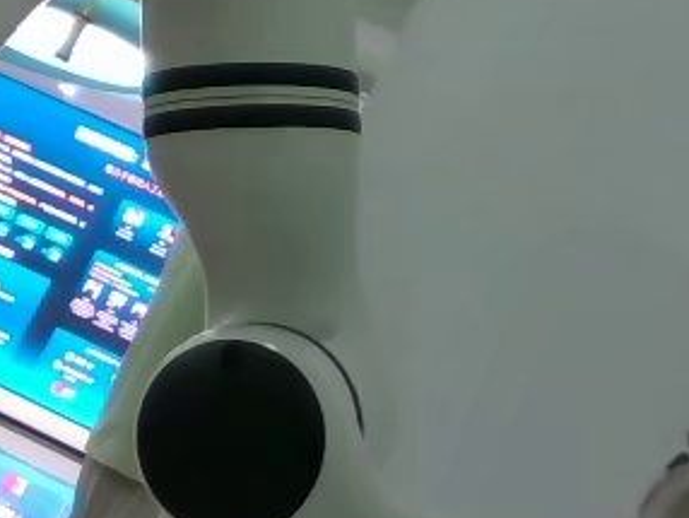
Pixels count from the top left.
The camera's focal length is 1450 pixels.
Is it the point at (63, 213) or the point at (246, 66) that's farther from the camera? the point at (63, 213)
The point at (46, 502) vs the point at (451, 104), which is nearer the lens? the point at (451, 104)
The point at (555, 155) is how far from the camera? around 776 mm
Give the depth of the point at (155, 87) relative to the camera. around 439 mm
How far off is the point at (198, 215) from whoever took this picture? around 446 mm
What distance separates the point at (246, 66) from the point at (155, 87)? around 31 mm
